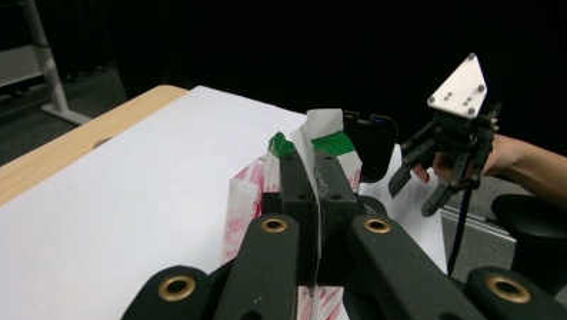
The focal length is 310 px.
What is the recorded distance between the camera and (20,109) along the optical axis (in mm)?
1760

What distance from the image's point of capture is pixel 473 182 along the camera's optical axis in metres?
0.357

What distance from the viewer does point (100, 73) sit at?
226.4 centimetres

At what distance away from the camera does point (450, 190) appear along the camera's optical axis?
365 mm

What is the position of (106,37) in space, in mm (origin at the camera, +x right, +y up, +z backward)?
(-1335, 920, -2286)

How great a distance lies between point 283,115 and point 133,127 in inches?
10.83

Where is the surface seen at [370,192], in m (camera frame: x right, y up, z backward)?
(0.129, -0.047, -0.462)

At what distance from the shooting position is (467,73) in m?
0.347

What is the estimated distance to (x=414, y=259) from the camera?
62mm

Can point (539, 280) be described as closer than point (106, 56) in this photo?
Yes

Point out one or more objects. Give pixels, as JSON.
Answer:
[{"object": "bag", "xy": [333, 143]}]

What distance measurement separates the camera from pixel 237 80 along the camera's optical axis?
156.9cm

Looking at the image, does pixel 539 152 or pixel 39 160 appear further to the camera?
pixel 39 160

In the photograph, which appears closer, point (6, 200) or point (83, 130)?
point (6, 200)

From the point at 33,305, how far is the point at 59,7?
2276 millimetres

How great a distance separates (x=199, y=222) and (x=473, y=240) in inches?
52.43

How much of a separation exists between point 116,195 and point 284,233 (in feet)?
1.274

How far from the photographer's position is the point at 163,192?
1.339 feet
